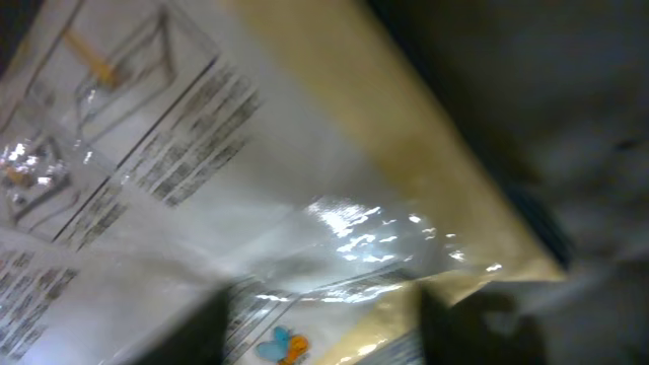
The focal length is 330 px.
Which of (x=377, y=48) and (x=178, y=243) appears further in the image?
(x=178, y=243)

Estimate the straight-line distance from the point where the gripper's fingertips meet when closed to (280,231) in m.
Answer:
0.031

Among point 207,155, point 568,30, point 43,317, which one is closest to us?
point 568,30

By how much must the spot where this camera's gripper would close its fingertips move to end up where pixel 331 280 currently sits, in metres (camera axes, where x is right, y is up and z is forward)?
(0.003, -0.002, 0.026)

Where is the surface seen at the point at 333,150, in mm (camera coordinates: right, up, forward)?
(2, 10, 103)

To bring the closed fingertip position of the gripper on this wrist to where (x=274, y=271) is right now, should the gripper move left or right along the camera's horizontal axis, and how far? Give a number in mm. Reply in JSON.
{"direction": "left", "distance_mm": 18}

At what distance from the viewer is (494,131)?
0.314ft

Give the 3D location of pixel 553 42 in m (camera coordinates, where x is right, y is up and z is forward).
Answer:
(0.059, 0.036, 0.084)

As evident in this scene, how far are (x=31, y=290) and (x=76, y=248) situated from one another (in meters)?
0.030

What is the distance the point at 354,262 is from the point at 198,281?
0.061 metres

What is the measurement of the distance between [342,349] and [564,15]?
5.14 inches

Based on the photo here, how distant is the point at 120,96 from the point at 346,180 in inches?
2.91

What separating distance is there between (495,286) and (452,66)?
0.076 metres

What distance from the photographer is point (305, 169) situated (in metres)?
0.106

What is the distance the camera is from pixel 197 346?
0.209ft

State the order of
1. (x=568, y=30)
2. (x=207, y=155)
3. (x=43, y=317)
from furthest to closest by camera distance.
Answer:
(x=43, y=317), (x=207, y=155), (x=568, y=30)

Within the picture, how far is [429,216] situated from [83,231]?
4.86 inches

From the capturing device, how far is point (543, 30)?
8.3 centimetres

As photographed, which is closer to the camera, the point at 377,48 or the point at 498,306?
the point at 377,48

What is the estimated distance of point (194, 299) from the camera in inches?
5.10

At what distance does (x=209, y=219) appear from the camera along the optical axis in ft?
0.379

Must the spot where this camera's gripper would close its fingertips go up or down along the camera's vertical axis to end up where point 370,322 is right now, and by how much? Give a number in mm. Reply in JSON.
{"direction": "down", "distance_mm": 20}

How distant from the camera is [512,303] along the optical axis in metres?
0.116

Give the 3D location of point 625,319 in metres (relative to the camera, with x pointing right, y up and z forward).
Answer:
(0.103, -0.047, 0.112)

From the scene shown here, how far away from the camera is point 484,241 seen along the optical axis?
0.109 m

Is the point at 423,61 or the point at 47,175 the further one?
the point at 47,175

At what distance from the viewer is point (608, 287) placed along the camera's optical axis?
110 millimetres
